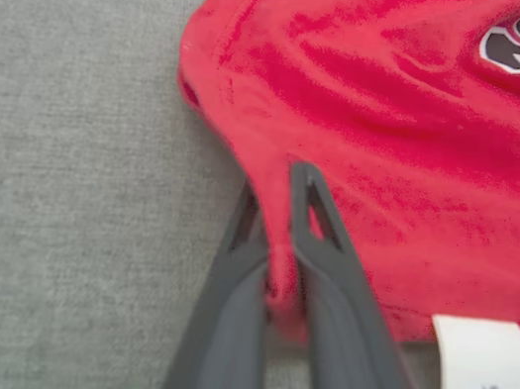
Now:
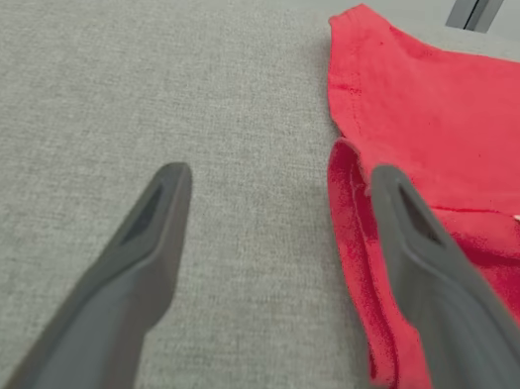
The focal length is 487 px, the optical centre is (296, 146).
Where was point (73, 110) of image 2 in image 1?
out of view
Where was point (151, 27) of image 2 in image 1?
out of view
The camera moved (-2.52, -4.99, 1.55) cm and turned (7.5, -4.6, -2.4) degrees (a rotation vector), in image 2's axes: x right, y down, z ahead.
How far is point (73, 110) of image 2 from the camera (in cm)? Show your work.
Same point in image 1: out of view, so can't triangulate
Estimated depth ≈ 20.0 cm
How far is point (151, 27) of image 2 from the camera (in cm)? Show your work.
Same point in image 1: out of view, so can't triangulate
Estimated depth ≈ 26.9 cm
